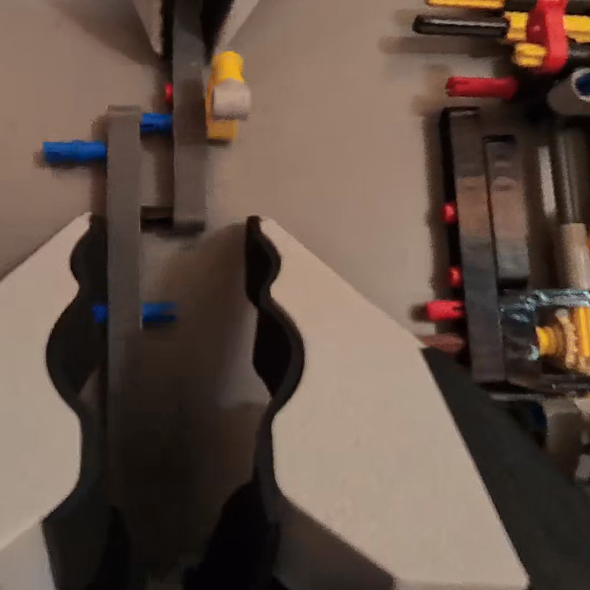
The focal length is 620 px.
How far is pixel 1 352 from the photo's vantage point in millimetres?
86

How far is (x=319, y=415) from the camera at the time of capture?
0.084 m

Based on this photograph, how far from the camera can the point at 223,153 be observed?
15.7cm

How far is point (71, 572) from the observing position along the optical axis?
70 mm

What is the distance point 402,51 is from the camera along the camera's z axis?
6.76 inches

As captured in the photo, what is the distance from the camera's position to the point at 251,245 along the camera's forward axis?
0.413 ft

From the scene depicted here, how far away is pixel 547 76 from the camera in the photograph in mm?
157

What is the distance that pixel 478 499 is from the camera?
7.6 centimetres

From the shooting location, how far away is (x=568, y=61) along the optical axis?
6.01 inches
